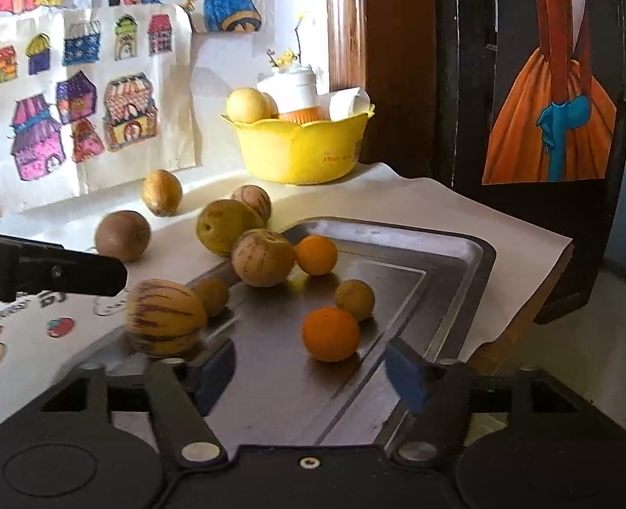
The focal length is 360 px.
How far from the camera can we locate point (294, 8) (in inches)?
20.87

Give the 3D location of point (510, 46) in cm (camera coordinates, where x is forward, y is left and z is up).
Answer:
(62.3, -42.8, 44.9)

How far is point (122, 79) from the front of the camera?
0.41 metres

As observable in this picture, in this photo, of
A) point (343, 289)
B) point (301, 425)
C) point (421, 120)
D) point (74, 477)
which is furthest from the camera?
point (421, 120)

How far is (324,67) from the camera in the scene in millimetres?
558

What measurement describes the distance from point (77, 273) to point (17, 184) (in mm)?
380

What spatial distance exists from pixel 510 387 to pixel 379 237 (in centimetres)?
26.3

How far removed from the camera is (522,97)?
687 millimetres

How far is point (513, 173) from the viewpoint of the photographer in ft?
2.54

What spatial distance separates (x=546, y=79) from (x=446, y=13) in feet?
1.06

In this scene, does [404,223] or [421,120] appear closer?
[404,223]

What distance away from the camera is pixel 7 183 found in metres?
0.35

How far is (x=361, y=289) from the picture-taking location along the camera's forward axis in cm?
23.3

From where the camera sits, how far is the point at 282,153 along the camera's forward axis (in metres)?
0.45

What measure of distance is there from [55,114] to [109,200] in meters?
0.15

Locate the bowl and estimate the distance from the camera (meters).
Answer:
[336, 158], 0.466 meters

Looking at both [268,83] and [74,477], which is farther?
[268,83]

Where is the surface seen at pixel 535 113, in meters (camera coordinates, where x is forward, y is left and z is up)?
(0.714, -0.525, 0.332)
